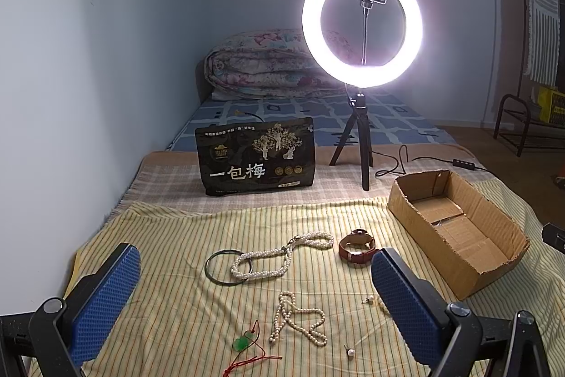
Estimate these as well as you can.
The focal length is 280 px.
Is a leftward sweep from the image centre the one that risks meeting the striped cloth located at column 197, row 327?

Yes

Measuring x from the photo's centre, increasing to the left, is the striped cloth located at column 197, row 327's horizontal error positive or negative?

Positive

